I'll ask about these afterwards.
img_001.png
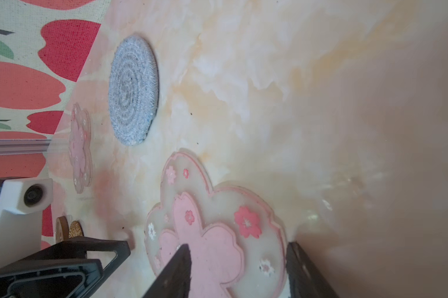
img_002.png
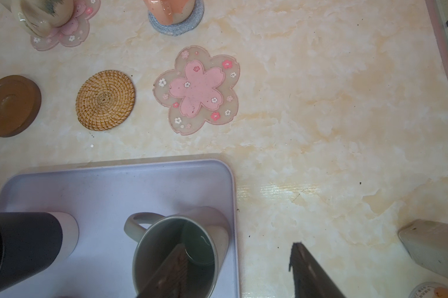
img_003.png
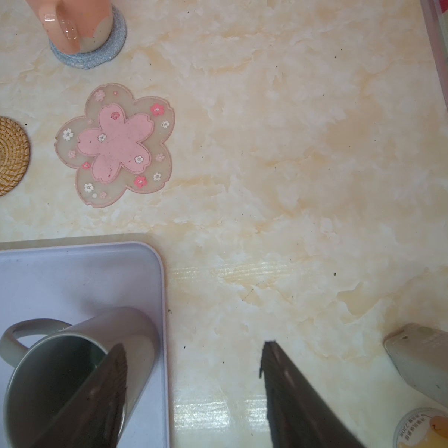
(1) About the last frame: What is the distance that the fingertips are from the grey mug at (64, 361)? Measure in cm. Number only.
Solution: 17.5
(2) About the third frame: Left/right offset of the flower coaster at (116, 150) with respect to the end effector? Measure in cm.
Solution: left: 9.3
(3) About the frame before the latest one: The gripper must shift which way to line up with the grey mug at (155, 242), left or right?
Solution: left
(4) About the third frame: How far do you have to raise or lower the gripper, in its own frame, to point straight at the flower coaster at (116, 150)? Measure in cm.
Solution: up: 1.4
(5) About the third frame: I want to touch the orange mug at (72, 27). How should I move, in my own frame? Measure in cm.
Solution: left: 13.1, up: 13.5, forward: 27.3
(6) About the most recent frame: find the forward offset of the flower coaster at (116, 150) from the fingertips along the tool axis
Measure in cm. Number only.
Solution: 25.3
